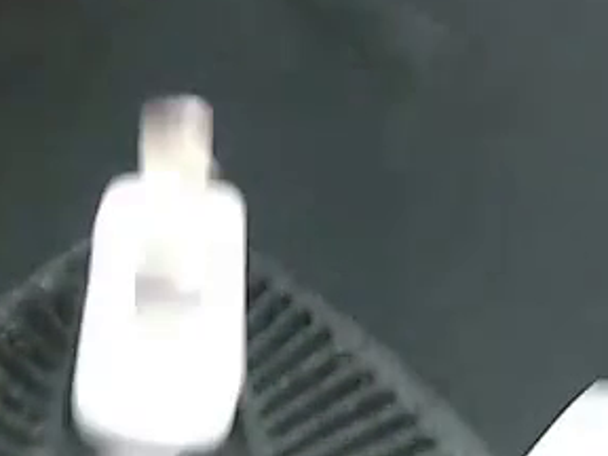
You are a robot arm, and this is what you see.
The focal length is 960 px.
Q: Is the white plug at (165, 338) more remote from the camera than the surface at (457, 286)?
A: No
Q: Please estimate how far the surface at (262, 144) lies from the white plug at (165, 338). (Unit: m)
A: Straight line: 0.198 m.
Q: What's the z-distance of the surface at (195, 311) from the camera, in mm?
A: The camera is 105 mm from the surface at (195, 311).
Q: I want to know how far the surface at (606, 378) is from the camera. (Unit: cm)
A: Looks like 37.5 cm.
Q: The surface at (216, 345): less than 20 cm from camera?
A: Yes
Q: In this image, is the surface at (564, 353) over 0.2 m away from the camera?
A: Yes
